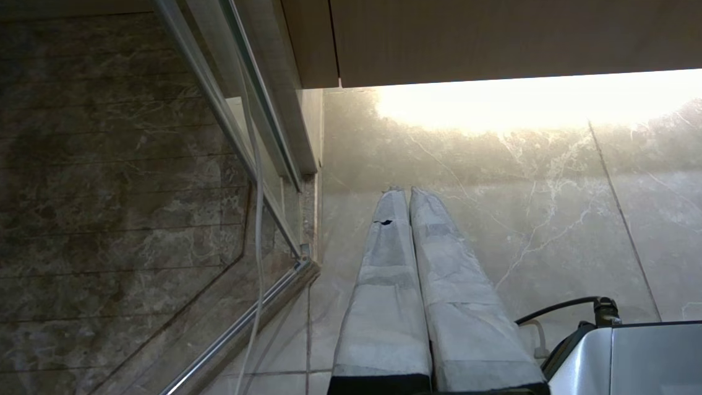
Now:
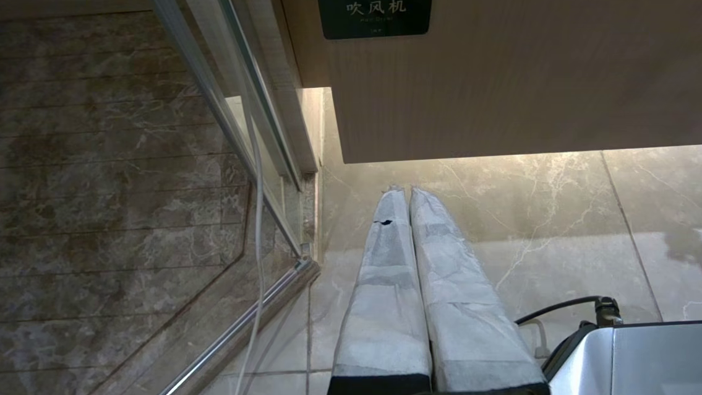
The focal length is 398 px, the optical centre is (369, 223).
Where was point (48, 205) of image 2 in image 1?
[48, 205]
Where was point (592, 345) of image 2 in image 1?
[591, 345]
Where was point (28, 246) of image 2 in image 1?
[28, 246]
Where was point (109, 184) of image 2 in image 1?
[109, 185]
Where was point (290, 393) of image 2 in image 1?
[290, 393]
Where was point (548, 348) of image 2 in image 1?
[548, 348]
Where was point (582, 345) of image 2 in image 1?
[580, 345]
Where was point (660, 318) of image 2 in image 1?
[658, 318]
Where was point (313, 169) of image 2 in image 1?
[313, 170]
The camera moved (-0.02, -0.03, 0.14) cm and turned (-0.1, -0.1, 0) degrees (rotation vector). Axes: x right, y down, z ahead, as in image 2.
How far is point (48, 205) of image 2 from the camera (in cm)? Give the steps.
Match in image 1: (48, 205)
Lens distortion: small
Corrected for the turn = (48, 205) rotated by (0.1, 0.1, 0) degrees = (49, 204)
Shift in x = 49 - 48 = 1 px, too small to triangulate
Estimated depth ≈ 65.7 cm
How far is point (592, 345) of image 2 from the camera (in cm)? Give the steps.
Match in image 1: (591, 345)
Lens distortion: small
Corrected for the turn = (591, 345) rotated by (0.1, 0.1, 0) degrees = (592, 344)
Shift in y = 344 - 345 = -1 px, too small to triangulate
Estimated depth ≈ 38.6 cm
